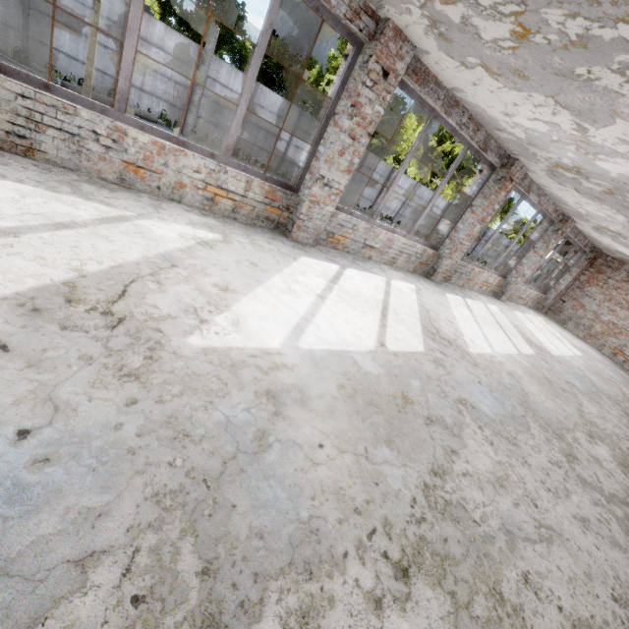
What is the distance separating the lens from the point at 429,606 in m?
1.57

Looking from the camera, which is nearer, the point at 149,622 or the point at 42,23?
the point at 149,622

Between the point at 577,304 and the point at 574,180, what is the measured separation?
9.69 m

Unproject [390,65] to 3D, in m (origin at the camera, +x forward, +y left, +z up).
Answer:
(4.38, -1.06, 3.47)

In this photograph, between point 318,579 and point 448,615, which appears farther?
point 448,615

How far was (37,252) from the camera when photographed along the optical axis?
233 centimetres

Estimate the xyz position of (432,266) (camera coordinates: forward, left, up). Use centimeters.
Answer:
(821, -309, 124)

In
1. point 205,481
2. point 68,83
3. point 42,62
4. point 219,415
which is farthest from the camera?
point 42,62

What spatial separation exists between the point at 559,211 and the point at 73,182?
1189 cm

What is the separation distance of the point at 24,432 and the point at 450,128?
7157mm

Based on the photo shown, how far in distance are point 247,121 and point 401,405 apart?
19.0 meters

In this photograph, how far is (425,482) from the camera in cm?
225

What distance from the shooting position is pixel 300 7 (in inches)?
2857

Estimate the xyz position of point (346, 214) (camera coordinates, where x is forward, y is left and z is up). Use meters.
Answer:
(6.00, -0.61, 1.90)

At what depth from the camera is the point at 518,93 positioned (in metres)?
4.09

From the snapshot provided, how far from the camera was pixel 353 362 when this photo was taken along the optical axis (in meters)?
3.13

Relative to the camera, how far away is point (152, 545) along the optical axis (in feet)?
4.15

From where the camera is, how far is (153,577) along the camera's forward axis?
46.9 inches

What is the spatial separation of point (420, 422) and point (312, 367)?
1100 millimetres

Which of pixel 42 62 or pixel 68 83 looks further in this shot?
pixel 42 62

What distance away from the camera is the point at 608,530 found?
2.82 meters

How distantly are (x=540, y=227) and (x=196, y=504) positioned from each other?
12.5 meters

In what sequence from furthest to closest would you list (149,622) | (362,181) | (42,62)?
(362,181)
(42,62)
(149,622)
